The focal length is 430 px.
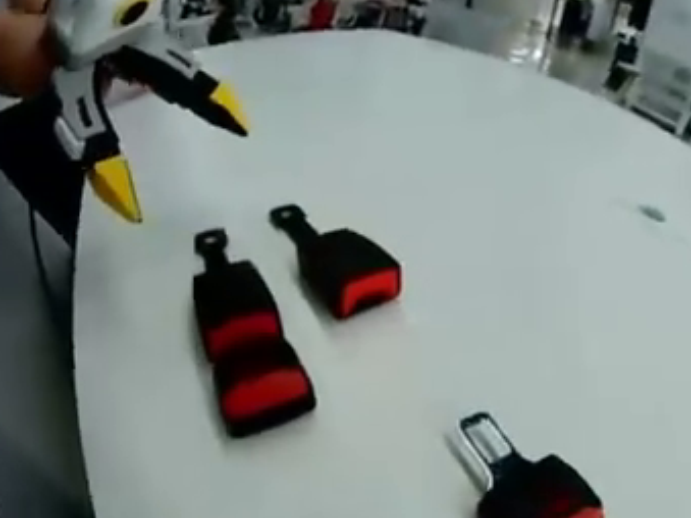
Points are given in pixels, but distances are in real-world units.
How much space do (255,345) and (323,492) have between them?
88 mm

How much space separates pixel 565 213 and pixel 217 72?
0.903 m

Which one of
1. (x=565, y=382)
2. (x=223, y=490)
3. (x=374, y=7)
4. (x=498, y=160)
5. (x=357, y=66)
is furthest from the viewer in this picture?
(x=374, y=7)

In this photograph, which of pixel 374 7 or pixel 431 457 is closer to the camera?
pixel 431 457

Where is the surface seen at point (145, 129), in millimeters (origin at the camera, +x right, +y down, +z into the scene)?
(-332, -228, 651)

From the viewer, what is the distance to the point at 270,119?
637mm

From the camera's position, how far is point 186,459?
205mm

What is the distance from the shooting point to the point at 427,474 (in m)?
0.198

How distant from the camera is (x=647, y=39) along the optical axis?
135.07 inches

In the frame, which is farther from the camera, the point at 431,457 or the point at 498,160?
the point at 498,160

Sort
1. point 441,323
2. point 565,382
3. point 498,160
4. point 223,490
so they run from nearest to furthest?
point 223,490
point 565,382
point 441,323
point 498,160

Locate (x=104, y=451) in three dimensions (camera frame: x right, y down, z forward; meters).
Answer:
(-0.144, 0.102, 0.207)

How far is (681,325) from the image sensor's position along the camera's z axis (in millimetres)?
288

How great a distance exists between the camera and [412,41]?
1409 millimetres

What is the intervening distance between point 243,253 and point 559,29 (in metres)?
5.264

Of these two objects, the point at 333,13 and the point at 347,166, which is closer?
the point at 347,166

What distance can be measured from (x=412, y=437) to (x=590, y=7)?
541.1 centimetres

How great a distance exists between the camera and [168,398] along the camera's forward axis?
0.237m

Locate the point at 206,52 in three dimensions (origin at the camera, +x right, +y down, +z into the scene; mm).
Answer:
(-486, -730, 1331)

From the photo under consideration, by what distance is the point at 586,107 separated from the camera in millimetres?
875

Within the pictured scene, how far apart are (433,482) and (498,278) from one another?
18.3 cm

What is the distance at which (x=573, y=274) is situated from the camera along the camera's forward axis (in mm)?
336

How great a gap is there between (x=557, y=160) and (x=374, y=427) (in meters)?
0.493
